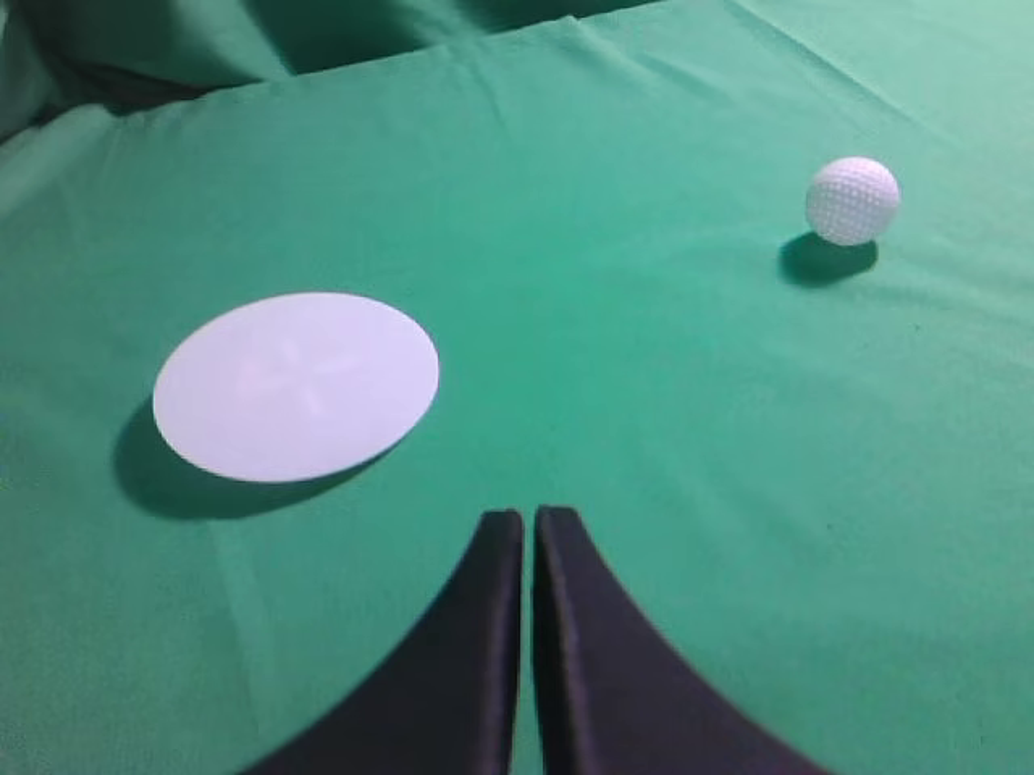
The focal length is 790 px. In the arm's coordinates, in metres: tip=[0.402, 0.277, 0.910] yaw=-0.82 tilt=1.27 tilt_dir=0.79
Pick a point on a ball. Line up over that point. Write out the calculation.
Ball: pixel (852, 194)
Going straight down, the gripper lands: below the image
Error right in the image ≈ 0.137 m
Error up in the image ≈ 0.252 m
Image right, in the arm's axes = (cos(yaw), sin(yaw)) = (cos(-0.82), sin(-0.82)) = (0.682, -0.731)
Image up, in the arm's axes = (-sin(yaw), cos(yaw)) = (0.731, 0.682)
Move = error right · image right + error up · image up = 0.137 · (0.682, -0.731) + 0.252 · (0.731, 0.682) = (0.278, 0.072) m
Goal = tip + move = (0.402, 0.277) + (0.278, 0.072) = (0.680, 0.349) m
Distance to move = √(0.278² + 0.072²) = 0.287 m
Lined up before the move (within 0.02 m)? 0.287 ≥ 0.02, so no
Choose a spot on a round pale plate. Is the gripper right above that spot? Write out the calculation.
Round pale plate: pixel (293, 388)
Going straight down, the gripper lands: below the image
Error right in the image ≈ -0.113 m
Error up in the image ≈ 0.184 m
Image right, in the arm's axes = (cos(yaw), sin(yaw)) = (cos(-0.82), sin(-0.82)) = (0.682, -0.731)
Image up, in the arm's axes = (-sin(yaw), cos(yaw)) = (0.731, 0.682)
Move = error right · image right + error up · image up = -0.113 · (0.682, -0.731) + 0.184 · (0.731, 0.682) = (0.057, 0.208) m
Goal = tip + move = (0.402, 0.277) + (0.057, 0.208) = (0.459, 0.485) m
Distance to move = √(0.057² + 0.208²) = 0.216 m
Lined up (within 0.02 m)? 0.216 ≥ 0.02, so no
